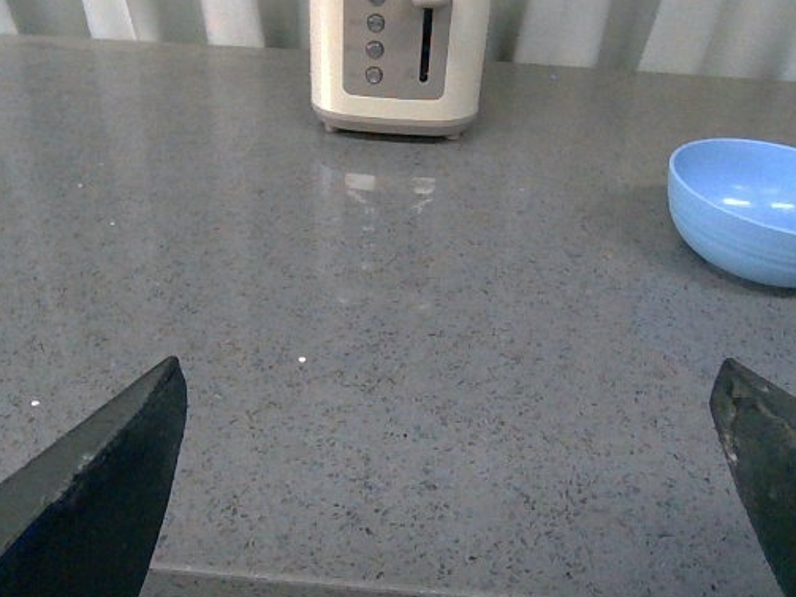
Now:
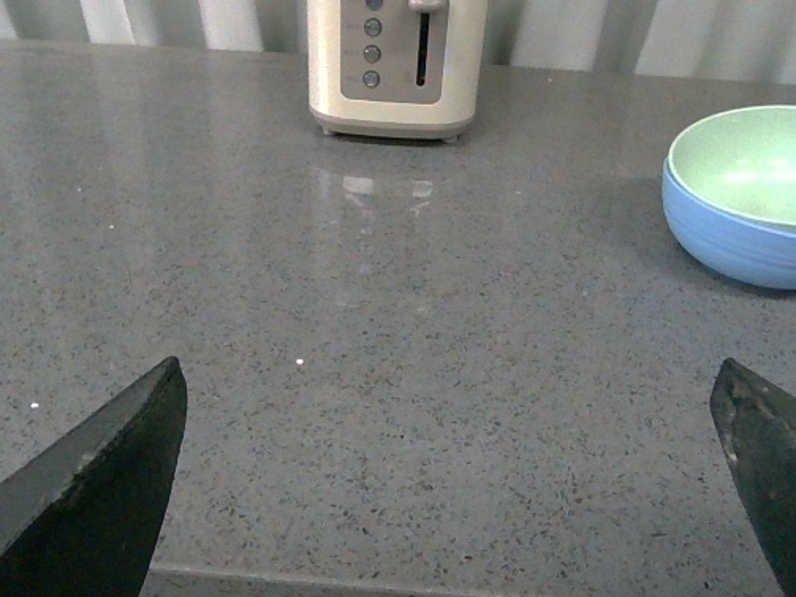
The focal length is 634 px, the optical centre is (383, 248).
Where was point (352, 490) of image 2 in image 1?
[355, 489]
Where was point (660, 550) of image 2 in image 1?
[666, 551]
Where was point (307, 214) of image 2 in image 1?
[309, 211]
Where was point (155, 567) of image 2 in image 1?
[157, 567]
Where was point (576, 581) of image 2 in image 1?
[582, 583]
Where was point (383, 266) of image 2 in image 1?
[386, 264]
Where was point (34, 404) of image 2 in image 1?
[34, 402]
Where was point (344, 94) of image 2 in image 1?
[346, 90]
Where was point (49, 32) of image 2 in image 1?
[50, 27]
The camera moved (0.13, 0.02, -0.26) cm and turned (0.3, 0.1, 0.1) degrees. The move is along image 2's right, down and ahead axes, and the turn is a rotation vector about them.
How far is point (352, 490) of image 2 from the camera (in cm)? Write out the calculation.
Same point in image 1: (355, 489)
Lens distortion: small
Without the rotation = (355, 489) rotated by (-0.3, -0.1, -0.1) degrees = (354, 493)
Parallax in y = 493 - 490 = 3 px, too small to triangulate
Estimated depth ≈ 25.6 cm
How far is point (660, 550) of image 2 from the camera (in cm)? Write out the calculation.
Same point in image 1: (666, 551)
Lens distortion: small
Without the rotation = (666, 551) rotated by (-0.3, -0.1, -0.1) degrees = (666, 554)
Parallax in x = 666 - 660 = 6 px, too small to triangulate
Estimated depth ≈ 23.7 cm
